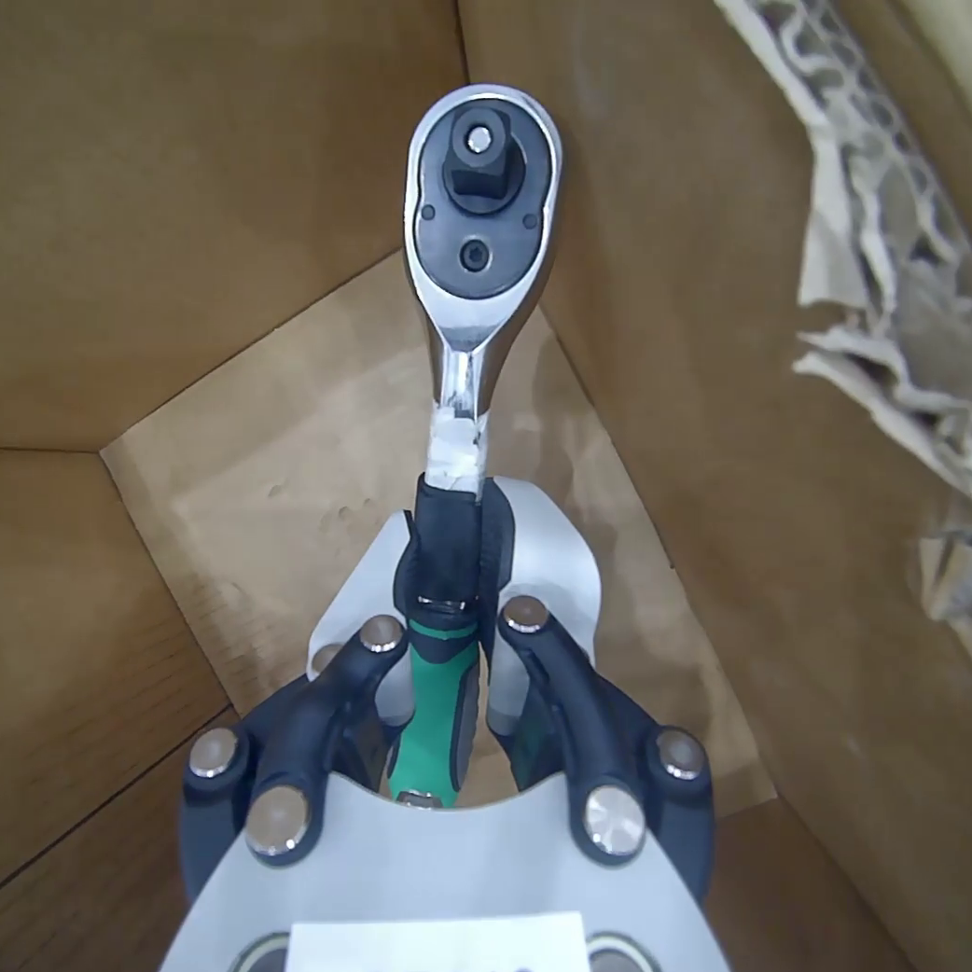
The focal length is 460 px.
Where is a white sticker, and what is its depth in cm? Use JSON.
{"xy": [444, 952], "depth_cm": 4.6}
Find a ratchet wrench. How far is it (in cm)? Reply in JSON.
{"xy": [483, 194], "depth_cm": 8.5}
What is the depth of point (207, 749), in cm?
6.8
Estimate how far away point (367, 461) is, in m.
0.204
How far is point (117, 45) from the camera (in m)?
0.084
